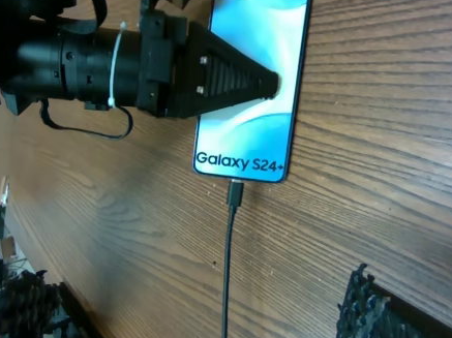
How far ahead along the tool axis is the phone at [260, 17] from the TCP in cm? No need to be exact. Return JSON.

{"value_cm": 23}

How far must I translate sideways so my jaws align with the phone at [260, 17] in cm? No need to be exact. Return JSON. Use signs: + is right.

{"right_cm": 5}

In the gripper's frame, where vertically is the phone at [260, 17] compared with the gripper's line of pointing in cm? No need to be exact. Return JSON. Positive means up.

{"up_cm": 7}

